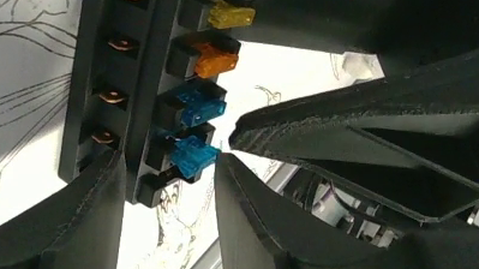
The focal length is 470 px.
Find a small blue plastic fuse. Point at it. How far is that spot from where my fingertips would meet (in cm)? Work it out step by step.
Where the fingertips would meet: pixel (152, 160), depth ≈ 15.0 cm
Small blue plastic fuse: pixel (193, 155), depth ≈ 14.9 cm
Ahead = object depth − fingertip depth = 14.9 − 15.0 = -0.1 cm
Right of the fingertips ≈ 1.3 cm
Down from the fingertips ≈ -0.2 cm
Total distance = √(ahead² + right² + down²) = √((-0.1)² + 1.3² + (-0.2)²) = 1.3 cm
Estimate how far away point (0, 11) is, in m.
0.116
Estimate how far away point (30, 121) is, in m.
0.141
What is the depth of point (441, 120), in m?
0.141
